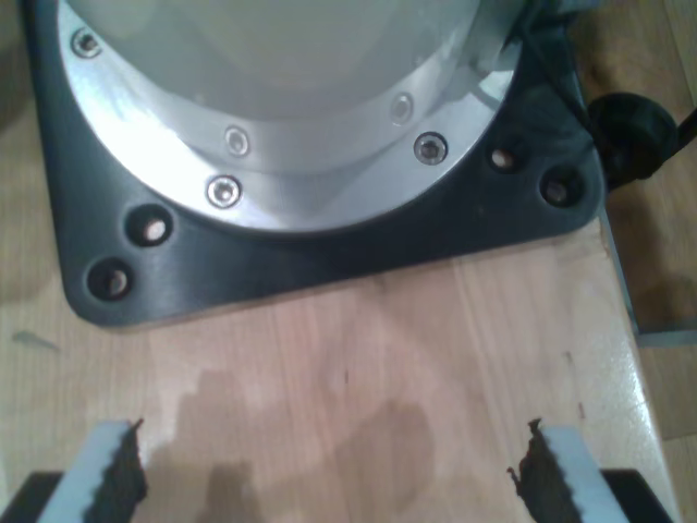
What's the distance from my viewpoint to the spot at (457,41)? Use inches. Relative to the camera, the spot at (457,41) sits at a depth of 5.7 in.
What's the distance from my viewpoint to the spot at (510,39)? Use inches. Relative to the camera, the spot at (510,39) sits at a depth of 6.4 in.
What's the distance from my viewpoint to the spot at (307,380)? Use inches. Relative to the camera, the spot at (307,380) sits at a depth of 6.9 in.
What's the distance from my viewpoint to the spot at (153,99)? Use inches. Relative to the camera, the spot at (153,99) sits at a depth of 6.0 in.
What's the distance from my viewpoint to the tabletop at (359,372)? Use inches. Relative to the camera, the tabletop at (359,372) sits at a depth of 6.9 in.
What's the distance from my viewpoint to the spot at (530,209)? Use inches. Relative to the camera, the spot at (530,209) sits at a depth of 6.9 in.
